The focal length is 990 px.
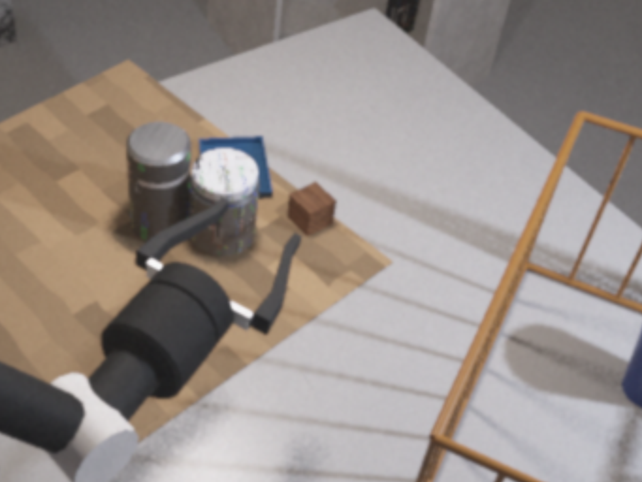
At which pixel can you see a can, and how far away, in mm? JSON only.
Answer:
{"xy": [157, 177], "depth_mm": 979}

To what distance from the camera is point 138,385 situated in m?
0.69

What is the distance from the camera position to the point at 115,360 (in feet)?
2.27

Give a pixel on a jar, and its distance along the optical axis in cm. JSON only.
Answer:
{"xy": [234, 185], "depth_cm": 98.8}

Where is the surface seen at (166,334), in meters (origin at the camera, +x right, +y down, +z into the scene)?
(-0.110, 0.067, 0.698)

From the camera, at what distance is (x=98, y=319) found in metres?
0.98

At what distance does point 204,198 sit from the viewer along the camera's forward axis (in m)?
0.99

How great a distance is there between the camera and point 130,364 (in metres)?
0.69

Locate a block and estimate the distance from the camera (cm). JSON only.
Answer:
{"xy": [311, 208], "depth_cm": 106.4}

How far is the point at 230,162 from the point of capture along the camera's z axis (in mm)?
1009

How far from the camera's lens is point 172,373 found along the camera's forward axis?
0.70 metres

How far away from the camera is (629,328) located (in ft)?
3.44
